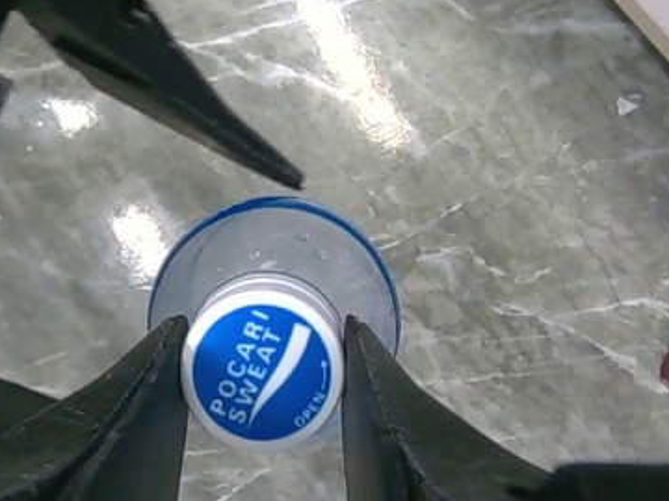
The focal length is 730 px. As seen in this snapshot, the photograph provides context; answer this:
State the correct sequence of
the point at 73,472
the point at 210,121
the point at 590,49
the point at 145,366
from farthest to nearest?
the point at 590,49 → the point at 210,121 → the point at 145,366 → the point at 73,472

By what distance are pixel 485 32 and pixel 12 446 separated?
36.8 cm

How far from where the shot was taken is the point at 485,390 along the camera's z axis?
40.4 cm

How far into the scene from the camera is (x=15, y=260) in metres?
0.412

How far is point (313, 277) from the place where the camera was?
0.158 meters

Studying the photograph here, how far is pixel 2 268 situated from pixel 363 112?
0.225 meters

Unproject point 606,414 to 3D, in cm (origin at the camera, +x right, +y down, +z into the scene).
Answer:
(14.6, 8.9, 40.2)

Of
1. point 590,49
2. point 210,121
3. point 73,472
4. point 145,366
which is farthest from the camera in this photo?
point 590,49

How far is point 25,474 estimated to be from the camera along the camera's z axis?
7.1cm

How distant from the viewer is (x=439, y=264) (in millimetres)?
403

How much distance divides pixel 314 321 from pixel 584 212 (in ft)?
1.005

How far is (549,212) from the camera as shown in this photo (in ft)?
1.315

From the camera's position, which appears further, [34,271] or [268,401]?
[34,271]

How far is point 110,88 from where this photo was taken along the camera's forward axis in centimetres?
19.3

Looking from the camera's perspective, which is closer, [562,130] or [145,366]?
[145,366]

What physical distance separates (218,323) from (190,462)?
0.309 m

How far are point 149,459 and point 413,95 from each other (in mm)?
326

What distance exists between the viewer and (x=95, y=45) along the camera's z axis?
15.3 centimetres

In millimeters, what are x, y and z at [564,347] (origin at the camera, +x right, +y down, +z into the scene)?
(123, 53, 402)

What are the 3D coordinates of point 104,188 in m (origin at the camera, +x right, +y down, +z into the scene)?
(-0.131, -0.035, 0.409)

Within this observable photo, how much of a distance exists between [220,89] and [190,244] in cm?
24.7

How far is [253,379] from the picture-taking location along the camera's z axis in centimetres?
12.8

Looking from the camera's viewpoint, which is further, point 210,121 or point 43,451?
point 210,121
